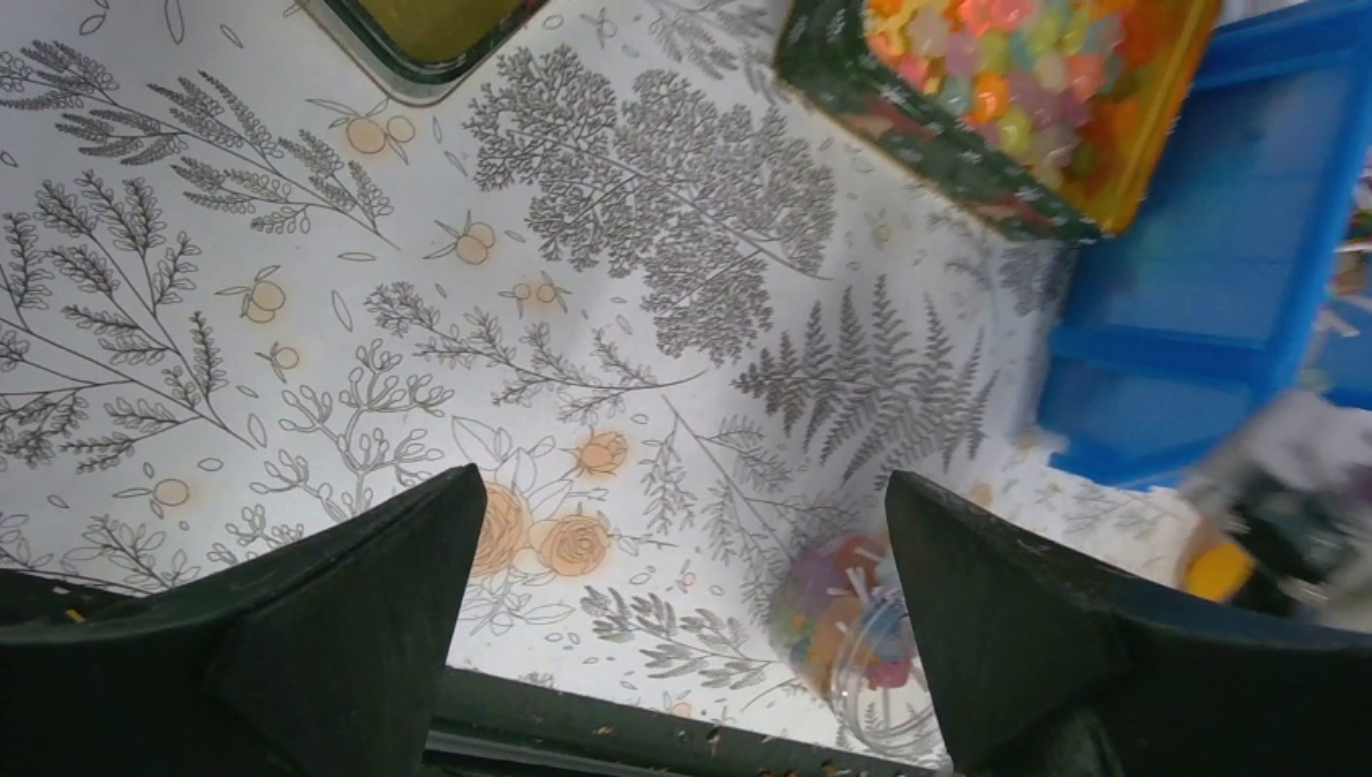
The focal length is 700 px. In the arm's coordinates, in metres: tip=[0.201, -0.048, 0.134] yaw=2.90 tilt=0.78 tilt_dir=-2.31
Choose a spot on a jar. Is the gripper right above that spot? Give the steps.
Jar: at (840, 632)
Going straight down, the gripper lands at: (537, 382)
Error right in the image ≈ 0.113 m
Error up in the image ≈ -0.109 m
Image right, in the arm's axes = (cos(yaw), sin(yaw)) = (cos(2.90), sin(2.90)) = (-0.971, 0.239)
Image up, in the arm's axes = (-sin(yaw), cos(yaw)) = (-0.239, -0.971)
Move = error right · image right + error up · image up = 0.113 · (-0.971, 0.239) + (-0.109) · (-0.239, -0.971) = (-0.084, 0.133) m
New position = tip + move = (0.201, -0.048) + (-0.084, 0.133) = (0.117, 0.085) m
Length of the move = √((-0.084)² + 0.133²) = 0.157 m
Lined up (within 0.02 m)? 0.157 ≥ 0.02, so no
